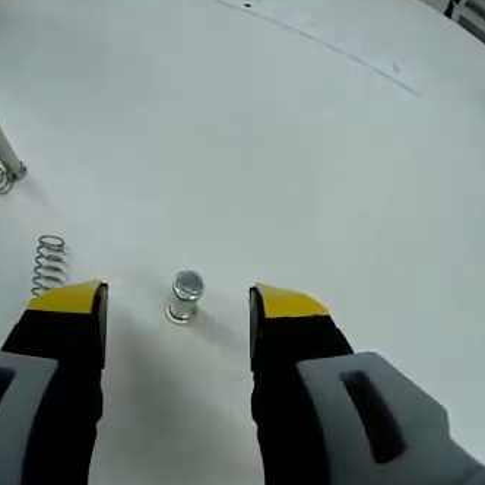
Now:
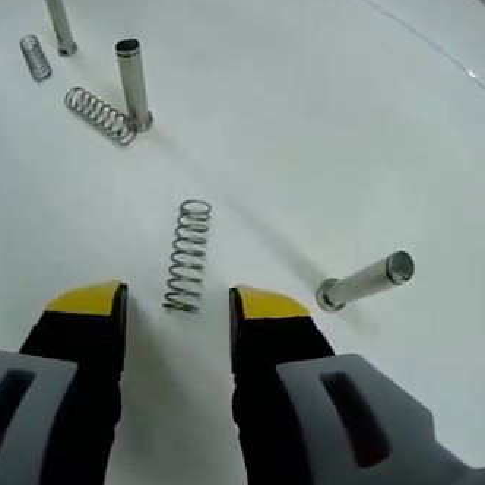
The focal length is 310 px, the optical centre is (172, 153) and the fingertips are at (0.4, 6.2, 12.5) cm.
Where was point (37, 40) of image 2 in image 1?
out of view
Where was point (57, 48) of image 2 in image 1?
out of view
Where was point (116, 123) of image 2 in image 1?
out of view
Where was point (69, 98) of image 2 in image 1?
out of view
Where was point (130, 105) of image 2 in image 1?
[3, 161]
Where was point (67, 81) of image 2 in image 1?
out of view
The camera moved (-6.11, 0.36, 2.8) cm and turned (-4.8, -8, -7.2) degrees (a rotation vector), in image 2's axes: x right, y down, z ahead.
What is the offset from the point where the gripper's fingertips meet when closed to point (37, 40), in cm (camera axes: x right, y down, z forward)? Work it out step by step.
Same point in image 1: out of view, so can't triangulate
Depth by eye ~ 22.8 cm
Right of the camera ~ -11.2 cm
Down from the camera ~ -9.5 cm
From the fingertips = (right, down, depth) - fingertips = (-11.2, -9.5, 22.8) - (0.4, 6.2, 12.5) = (-11.6, -15.7, 10.3) cm
If I closed now, would that point be between the fingertips? no
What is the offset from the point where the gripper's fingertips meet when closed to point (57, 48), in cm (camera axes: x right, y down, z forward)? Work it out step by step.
Same point in image 1: out of view, so can't triangulate
Depth by eye ~ 23.2 cm
Right of the camera ~ -9.4 cm
Down from the camera ~ -8.6 cm
From the fingertips = (right, down, depth) - fingertips = (-9.4, -8.6, 23.2) - (0.4, 6.2, 12.5) = (-9.8, -14.8, 10.7) cm
If I closed now, would that point be between the fingertips? no
